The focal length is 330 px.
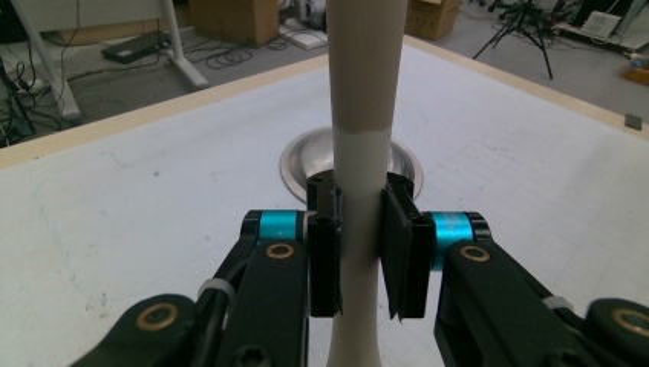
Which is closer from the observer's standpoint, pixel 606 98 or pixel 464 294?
pixel 464 294

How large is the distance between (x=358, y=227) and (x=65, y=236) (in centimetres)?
27.6

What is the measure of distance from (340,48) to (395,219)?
1.69 inches

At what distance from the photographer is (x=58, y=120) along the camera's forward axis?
1.43 meters

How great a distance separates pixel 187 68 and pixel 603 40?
10.710 feet

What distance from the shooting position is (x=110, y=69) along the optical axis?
1843mm

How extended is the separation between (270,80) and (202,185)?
26.9 centimetres

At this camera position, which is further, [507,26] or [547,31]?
[547,31]

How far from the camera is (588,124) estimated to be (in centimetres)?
46.0

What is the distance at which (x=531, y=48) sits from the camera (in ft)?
8.71

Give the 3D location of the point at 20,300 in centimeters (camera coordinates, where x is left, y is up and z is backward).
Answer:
(20.3, -7.8, -22.1)

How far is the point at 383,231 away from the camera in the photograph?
0.310ft

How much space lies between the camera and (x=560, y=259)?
280 mm

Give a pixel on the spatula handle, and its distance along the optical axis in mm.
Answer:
(365, 98), 77 mm

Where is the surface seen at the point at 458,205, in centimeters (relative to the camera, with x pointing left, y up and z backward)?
(-12.9, -2.2, -32.0)

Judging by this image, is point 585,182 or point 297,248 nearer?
point 297,248

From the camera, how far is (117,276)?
0.24 metres

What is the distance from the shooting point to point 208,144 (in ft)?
1.20
